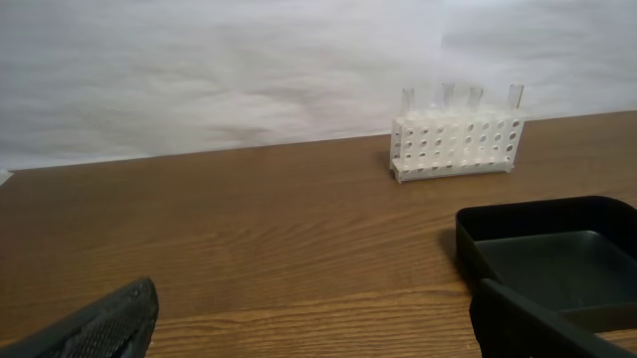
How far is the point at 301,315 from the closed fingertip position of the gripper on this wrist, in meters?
0.21

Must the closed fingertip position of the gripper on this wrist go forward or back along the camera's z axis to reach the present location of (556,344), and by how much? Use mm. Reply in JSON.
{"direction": "back", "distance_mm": 32}

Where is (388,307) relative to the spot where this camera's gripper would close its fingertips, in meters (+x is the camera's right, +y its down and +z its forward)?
(0.069, 0.081, 0.196)

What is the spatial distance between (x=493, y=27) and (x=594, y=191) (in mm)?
319

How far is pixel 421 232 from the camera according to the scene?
38.0cm

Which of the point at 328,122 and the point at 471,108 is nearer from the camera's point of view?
the point at 471,108

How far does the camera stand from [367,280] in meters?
0.32

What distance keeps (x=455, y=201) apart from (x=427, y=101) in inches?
10.24

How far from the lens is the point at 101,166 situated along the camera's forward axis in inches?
23.52

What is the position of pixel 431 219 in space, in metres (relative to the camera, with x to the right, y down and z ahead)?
(0.148, 0.049, 0.402)

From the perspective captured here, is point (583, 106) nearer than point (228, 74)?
No

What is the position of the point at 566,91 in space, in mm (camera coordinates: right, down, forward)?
(503, -174, 632)

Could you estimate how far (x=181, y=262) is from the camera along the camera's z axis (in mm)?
364

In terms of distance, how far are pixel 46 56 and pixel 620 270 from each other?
2.695ft

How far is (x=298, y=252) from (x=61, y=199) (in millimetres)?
409

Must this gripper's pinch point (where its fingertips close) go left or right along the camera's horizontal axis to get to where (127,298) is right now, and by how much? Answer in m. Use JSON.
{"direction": "left", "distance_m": 0.048}

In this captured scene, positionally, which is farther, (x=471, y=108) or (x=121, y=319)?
(x=471, y=108)

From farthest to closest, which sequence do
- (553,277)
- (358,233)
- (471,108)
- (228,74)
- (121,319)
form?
(228,74)
(471,108)
(358,233)
(553,277)
(121,319)

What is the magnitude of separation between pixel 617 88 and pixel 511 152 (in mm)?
385

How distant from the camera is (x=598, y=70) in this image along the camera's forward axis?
61.5 centimetres

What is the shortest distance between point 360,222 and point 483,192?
0.606ft

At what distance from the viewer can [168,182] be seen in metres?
0.53

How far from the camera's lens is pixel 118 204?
47.8 cm

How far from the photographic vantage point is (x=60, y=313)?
0.31 metres

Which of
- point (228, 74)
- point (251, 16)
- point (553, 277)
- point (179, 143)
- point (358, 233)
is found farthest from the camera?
point (179, 143)

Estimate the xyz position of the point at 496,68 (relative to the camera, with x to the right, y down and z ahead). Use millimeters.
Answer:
(342, -209, 597)

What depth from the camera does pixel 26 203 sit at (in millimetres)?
499
